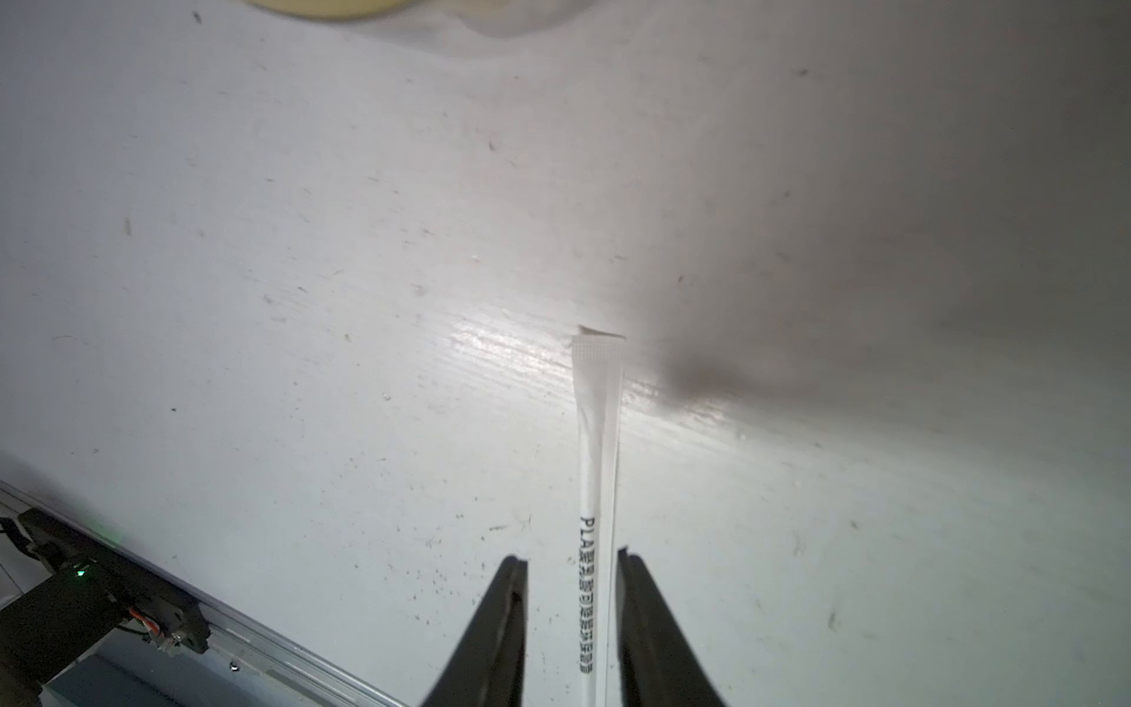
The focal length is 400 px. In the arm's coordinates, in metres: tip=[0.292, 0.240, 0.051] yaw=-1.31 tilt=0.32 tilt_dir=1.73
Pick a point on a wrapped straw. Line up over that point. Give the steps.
Wrapped straw: at (597, 428)
Where the gripper would land: (609, 461)
Error right in the picture ≈ -0.005 m
Error up in the picture ≈ 0.012 m
Picture right, in the arm's axes = (cos(yaw), sin(yaw)) = (cos(-1.31), sin(-1.31)) = (0.258, -0.966)
Picture up, in the arm's axes = (-sin(yaw), cos(yaw)) = (0.966, 0.258)
Move = error right × picture right + error up × picture up = -0.005 × (0.258, -0.966) + 0.012 × (0.966, 0.258) = (0.010, 0.008) m
New position = tip + move = (0.292, 0.240) + (0.010, 0.008) = (0.302, 0.248) m
Distance to move = √(0.010² + 0.008²) = 0.013 m
Lined up before moving (within 0.02 m)? 0.013 < 0.02, so yes
